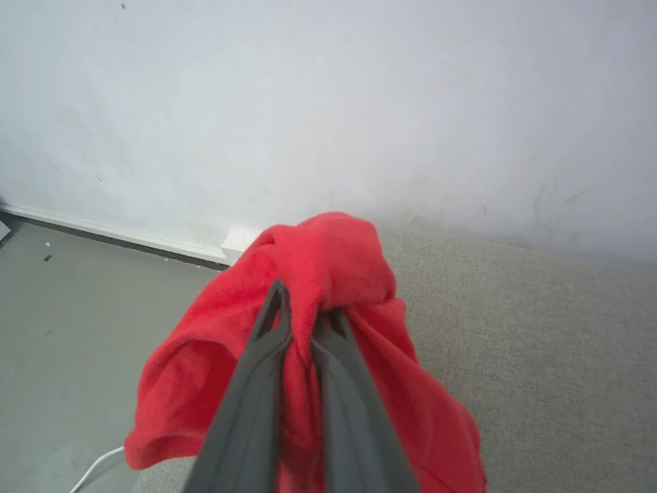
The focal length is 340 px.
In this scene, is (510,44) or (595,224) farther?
(595,224)

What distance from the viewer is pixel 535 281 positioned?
1.118ft

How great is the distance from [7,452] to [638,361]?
3.353 feet

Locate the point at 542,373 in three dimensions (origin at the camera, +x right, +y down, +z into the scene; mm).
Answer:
(168, 100, 272)

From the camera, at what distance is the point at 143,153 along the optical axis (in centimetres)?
65.1

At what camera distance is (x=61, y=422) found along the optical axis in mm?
666

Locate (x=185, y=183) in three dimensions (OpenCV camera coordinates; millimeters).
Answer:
(-292, -129, 674)

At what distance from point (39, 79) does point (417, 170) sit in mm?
728

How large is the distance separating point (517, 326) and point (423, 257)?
11.1 cm

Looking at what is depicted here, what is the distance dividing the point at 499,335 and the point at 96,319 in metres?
0.913

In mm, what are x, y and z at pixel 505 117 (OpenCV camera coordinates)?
(185, -135, 357)

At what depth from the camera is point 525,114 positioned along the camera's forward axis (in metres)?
0.347

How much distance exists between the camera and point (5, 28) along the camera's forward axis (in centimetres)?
53.4

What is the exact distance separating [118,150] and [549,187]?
2.480 feet

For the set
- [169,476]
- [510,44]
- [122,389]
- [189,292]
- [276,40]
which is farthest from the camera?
[189,292]

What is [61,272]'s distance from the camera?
954 millimetres

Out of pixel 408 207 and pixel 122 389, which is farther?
pixel 122 389

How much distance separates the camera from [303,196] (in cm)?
57.5

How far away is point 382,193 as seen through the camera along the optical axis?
1.654 feet

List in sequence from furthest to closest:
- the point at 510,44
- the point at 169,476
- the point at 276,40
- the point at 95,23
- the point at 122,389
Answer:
the point at 122,389, the point at 95,23, the point at 276,40, the point at 510,44, the point at 169,476

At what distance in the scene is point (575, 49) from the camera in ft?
0.953

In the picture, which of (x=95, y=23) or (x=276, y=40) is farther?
(x=95, y=23)

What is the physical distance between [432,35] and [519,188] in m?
0.205
